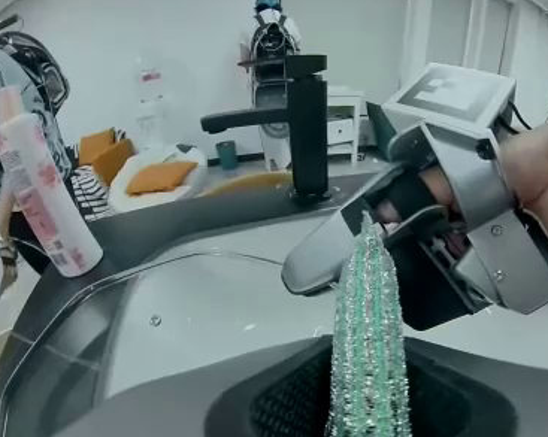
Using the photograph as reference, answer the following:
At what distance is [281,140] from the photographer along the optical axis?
2.07 m

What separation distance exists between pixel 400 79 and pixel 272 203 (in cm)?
307.2

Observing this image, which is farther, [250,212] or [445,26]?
[445,26]

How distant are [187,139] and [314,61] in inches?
103.71

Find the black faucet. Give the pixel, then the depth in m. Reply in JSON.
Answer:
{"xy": [300, 124], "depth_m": 0.262}

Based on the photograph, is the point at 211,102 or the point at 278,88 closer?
the point at 278,88

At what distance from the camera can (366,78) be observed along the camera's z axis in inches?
91.24

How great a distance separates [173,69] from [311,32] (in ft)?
4.88

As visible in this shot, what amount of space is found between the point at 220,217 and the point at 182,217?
6.0cm

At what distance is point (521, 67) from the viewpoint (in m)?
1.50

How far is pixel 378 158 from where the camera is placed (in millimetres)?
2378

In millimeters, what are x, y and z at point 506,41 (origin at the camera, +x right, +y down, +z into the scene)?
(3050, -2747, 1568)

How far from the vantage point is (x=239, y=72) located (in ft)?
7.28

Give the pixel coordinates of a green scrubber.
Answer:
(368, 393)

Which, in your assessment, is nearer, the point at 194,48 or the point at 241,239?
the point at 241,239

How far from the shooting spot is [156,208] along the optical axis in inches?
14.41

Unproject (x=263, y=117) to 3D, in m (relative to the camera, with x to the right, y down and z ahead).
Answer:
(-0.017, -0.118, 0.260)

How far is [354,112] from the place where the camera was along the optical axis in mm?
2028

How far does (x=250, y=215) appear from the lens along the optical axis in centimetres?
30.9
